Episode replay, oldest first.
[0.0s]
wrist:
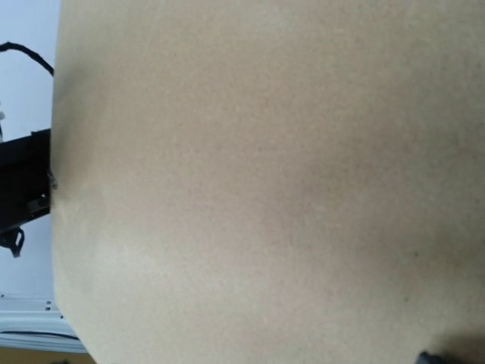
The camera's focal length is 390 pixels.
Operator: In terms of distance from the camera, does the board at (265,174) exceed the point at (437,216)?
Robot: yes
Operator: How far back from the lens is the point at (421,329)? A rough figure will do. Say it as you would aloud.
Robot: ten centimetres
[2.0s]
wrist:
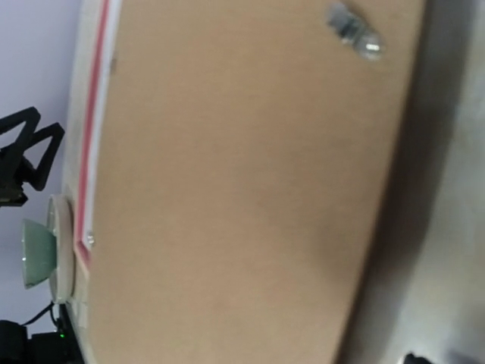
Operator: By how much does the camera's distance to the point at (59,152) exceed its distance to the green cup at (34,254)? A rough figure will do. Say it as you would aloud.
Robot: fourteen centimetres
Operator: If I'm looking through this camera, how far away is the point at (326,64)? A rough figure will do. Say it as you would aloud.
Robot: twelve centimetres
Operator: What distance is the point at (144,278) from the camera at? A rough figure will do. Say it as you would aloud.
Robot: twenty-four centimetres
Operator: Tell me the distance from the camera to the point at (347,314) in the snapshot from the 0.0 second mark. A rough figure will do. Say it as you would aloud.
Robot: eleven centimetres
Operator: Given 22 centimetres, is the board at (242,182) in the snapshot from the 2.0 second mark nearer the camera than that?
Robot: yes
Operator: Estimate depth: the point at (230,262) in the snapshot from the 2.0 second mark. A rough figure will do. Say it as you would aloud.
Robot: sixteen centimetres
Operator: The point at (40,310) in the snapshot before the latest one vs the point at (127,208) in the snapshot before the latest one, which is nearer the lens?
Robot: the point at (127,208) in the snapshot before the latest one
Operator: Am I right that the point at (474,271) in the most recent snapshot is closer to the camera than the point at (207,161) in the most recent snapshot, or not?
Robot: yes
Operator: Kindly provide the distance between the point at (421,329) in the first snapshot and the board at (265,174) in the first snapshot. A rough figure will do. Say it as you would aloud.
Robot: seven centimetres
